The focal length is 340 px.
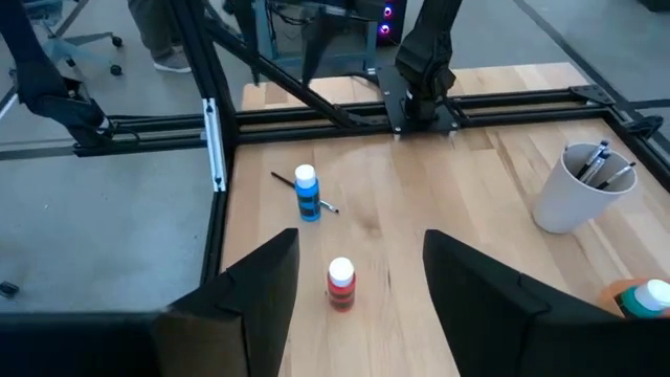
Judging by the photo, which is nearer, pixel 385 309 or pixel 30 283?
pixel 385 309

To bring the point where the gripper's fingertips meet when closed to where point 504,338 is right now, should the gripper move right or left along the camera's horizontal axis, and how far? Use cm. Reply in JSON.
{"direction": "right", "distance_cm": 2.2}

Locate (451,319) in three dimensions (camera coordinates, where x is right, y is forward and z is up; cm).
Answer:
(3.0, 8.6, -3.4)

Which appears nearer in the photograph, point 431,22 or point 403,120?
point 431,22

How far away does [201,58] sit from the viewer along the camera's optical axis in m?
0.491

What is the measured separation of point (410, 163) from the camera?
1.964 ft

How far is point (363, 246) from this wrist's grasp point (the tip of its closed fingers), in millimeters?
398

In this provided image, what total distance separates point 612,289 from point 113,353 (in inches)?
19.68

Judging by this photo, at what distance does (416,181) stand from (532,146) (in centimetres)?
23.8

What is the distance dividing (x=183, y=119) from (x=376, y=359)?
53.8cm

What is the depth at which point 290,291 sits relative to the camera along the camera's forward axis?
0.298 feet

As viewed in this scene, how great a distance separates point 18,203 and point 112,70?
1.059 meters

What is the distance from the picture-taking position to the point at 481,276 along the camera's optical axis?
0.073 metres

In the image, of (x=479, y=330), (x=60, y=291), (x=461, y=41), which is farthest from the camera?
(x=461, y=41)

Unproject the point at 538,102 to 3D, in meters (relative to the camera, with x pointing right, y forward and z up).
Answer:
(0.417, 0.683, 0.169)

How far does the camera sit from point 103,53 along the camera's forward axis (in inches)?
94.23

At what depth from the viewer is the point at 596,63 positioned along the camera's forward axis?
7.299ft

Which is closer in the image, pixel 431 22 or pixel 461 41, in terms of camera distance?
pixel 431 22

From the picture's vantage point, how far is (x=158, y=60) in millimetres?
2221

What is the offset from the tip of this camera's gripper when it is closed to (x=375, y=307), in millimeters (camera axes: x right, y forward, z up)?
(45, 336, -141)

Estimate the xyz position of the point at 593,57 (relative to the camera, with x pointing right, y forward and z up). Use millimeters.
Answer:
(1755, 2269, 867)

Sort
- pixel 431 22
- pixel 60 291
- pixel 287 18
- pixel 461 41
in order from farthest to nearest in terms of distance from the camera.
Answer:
pixel 461 41 > pixel 287 18 > pixel 60 291 > pixel 431 22

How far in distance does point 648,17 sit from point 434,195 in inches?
128.96

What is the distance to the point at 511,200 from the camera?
545 mm

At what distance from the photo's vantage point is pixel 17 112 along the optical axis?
2.014 meters

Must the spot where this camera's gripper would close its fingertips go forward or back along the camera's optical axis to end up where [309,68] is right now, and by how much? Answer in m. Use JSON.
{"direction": "forward", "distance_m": 0.248}

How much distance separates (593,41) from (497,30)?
2.123 feet
